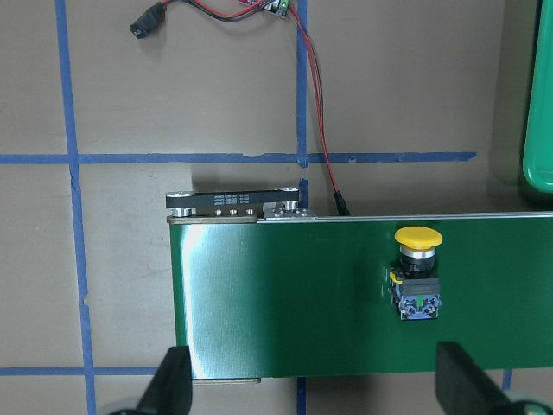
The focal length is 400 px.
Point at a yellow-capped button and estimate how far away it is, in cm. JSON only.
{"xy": [417, 238], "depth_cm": 34.4}
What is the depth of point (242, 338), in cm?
37.3
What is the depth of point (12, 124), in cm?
41.3
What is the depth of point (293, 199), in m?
0.387
